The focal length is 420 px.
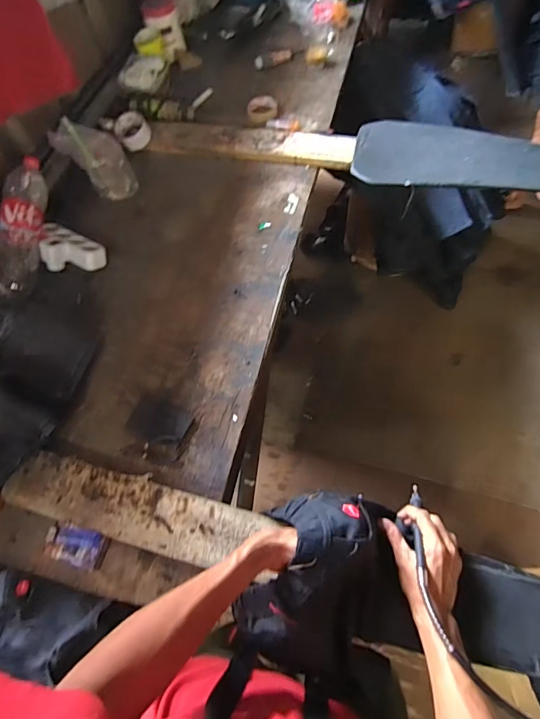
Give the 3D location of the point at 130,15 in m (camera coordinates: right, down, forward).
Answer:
(-0.435, -1.073, 1.315)

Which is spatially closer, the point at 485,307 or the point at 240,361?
the point at 240,361

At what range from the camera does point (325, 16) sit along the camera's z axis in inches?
50.01

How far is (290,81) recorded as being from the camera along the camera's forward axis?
3.983 ft

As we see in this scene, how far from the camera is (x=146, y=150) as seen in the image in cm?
112.9

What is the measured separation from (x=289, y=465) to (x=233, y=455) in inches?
33.85

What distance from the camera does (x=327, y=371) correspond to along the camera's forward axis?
5.203 feet

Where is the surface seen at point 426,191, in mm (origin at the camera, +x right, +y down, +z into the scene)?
(500, -538, 1349)

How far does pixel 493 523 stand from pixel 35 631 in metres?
1.37

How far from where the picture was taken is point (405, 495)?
59.34 inches

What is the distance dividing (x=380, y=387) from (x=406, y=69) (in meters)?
1.09

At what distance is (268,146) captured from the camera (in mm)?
1069

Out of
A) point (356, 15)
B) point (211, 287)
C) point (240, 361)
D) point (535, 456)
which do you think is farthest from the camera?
point (535, 456)

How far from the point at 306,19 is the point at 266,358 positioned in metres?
1.09

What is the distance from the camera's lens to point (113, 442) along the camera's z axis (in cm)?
78.2

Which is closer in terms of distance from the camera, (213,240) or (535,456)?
(213,240)

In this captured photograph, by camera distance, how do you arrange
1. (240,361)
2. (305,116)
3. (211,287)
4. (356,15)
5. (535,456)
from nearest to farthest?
(240,361)
(211,287)
(305,116)
(356,15)
(535,456)

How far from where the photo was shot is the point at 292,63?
1.26m

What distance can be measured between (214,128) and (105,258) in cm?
49.3

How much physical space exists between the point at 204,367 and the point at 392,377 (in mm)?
937

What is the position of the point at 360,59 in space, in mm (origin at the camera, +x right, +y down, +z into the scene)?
(301, -1002, 1413)

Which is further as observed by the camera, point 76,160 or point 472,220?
point 472,220

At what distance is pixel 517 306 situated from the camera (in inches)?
66.67
